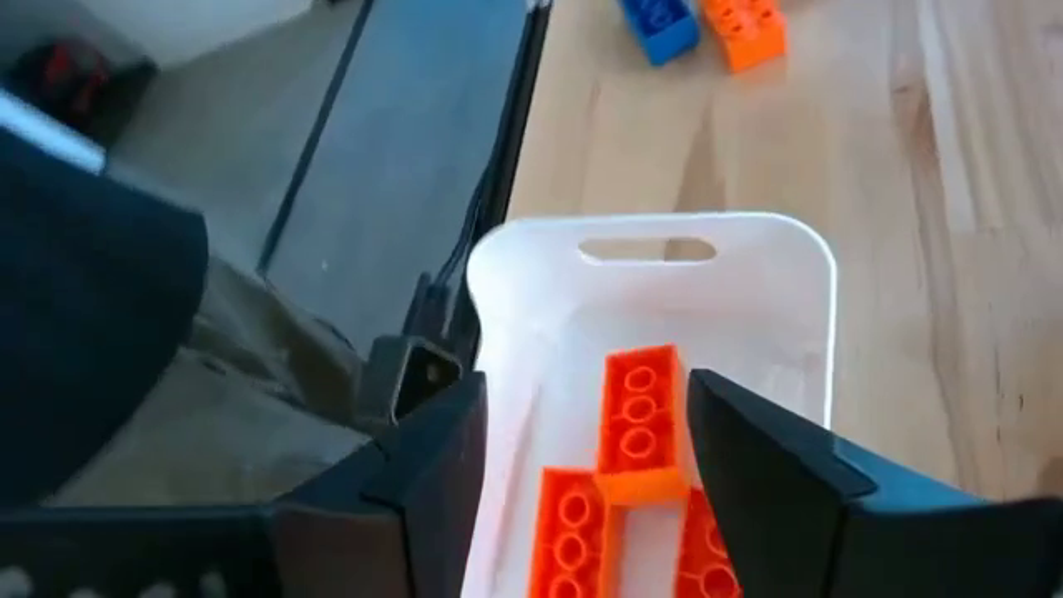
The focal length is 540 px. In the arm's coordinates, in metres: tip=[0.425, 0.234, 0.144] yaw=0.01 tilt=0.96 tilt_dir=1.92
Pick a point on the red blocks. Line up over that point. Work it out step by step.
Red blocks: pixel (640, 426)
Where the gripper would land: (714, 503)
Offset right in the picture ≈ -0.018 m
Offset up in the picture ≈ 0.023 m
Picture right, in the arm's axes = (cos(yaw), sin(yaw)) = (cos(0.01), sin(0.01)) = (1.000, 0.010)
Picture up, in the arm's axes = (-sin(yaw), cos(yaw)) = (-0.010, 1.000)
Move = offset right × picture right + offset up × picture up = -0.018 × (1.000, 0.010) + 0.023 × (-0.010, 1.000) = (-0.018, 0.023) m
New position = tip + move = (0.425, 0.234) + (-0.018, 0.023) = (0.407, 0.257) m
Distance to move = √((-0.018)² + 0.023²) = 0.029 m
Lined up before the move (within 0.02 m)? 0.029 ≥ 0.02, so no
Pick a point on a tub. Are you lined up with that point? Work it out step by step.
Tub: pixel (794, 284)
Where the gripper would land: (714, 503)
Offset right in the picture ≈ 0.048 m
Offset up in the picture ≈ 0.063 m
Picture right, in the arm's axes = (cos(yaw), sin(yaw)) = (cos(0.01), sin(0.01)) = (1.000, 0.010)
Picture up, in the arm's axes = (-sin(yaw), cos(yaw)) = (-0.010, 1.000)
Move = offset right × picture right + offset up × picture up = 0.048 × (1.000, 0.010) + 0.063 × (-0.010, 1.000) = (0.047, 0.063) m
New position = tip + move = (0.425, 0.234) + (0.047, 0.063) = (0.472, 0.297) m
Distance to move = √(0.047² + 0.063²) = 0.079 m
Lined up (within 0.02 m)? 0.079 ≥ 0.02, so no
